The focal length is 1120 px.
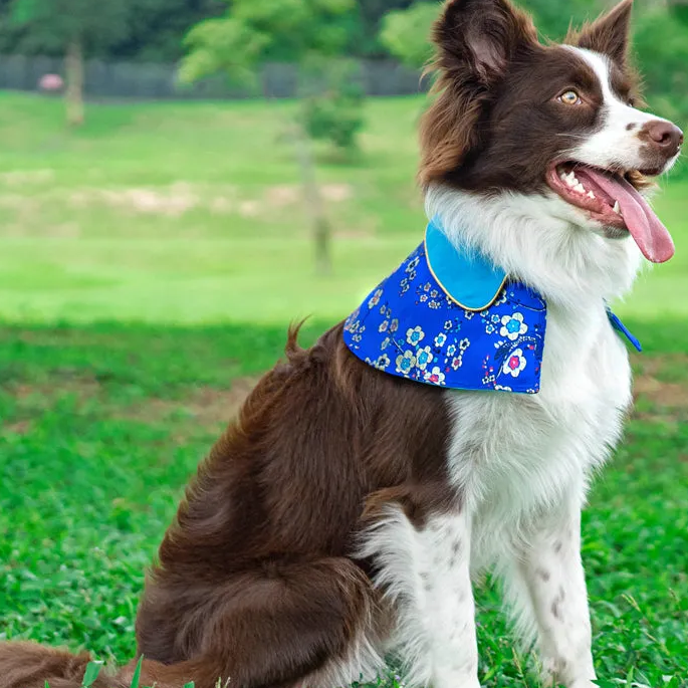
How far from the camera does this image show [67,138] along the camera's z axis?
3231 cm

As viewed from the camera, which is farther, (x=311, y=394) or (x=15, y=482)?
(x=15, y=482)

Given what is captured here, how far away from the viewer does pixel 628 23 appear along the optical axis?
349cm

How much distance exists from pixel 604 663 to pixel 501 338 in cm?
146

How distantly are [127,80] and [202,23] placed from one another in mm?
7902

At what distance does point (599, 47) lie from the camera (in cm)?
345

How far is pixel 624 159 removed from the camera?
3075mm

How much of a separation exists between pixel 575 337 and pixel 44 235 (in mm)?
23512

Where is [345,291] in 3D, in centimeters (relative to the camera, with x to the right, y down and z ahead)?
(2, -103, 2199)

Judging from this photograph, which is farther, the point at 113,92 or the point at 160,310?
the point at 113,92

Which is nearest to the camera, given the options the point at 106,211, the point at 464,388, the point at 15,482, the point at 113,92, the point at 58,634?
the point at 464,388

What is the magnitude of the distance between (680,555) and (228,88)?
3125cm

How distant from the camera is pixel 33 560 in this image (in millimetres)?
5300

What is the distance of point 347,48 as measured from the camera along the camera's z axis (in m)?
31.3

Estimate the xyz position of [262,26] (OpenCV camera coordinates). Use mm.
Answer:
(-1931, -7533, 26637)

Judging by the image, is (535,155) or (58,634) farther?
(58,634)

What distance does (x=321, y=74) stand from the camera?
97.2 ft

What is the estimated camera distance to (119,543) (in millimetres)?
5710

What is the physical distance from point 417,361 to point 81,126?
3175cm

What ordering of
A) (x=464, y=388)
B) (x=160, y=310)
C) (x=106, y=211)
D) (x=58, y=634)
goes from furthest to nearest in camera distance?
(x=106, y=211)
(x=160, y=310)
(x=58, y=634)
(x=464, y=388)

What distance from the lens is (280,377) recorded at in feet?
11.6

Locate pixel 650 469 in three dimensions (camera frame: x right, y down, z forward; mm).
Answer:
(2206, 904, 8052)

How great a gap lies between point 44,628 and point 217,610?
4.64ft
